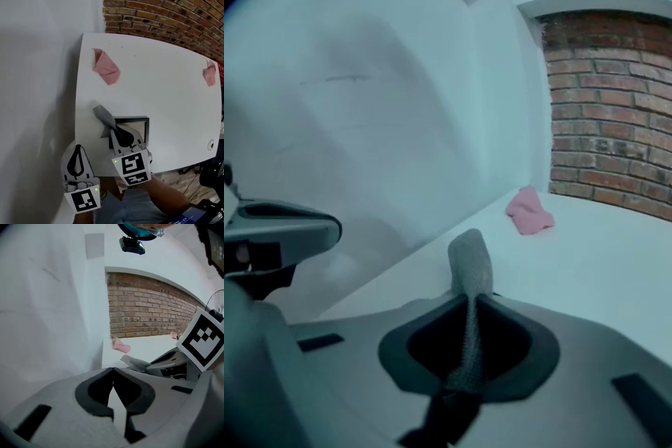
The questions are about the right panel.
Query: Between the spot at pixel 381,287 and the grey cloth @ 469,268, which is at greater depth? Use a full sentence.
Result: Between the spot at pixel 381,287 and the grey cloth @ 469,268, the one lying at greater depth is the spot at pixel 381,287.
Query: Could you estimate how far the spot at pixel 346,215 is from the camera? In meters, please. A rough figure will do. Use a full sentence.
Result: The spot at pixel 346,215 appears at a camera distance of 0.23 m.
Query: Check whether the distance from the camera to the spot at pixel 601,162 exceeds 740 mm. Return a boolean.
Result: false
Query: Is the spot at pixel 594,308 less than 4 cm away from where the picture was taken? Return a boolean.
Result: false
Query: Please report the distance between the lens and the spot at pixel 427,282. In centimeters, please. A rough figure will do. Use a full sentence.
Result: From the viewpoint of this photo, the spot at pixel 427,282 is 17 cm away.
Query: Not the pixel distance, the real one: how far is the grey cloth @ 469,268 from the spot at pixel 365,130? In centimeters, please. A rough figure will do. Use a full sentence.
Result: The straight-line distance between the grey cloth @ 469,268 and the spot at pixel 365,130 is 27 cm.
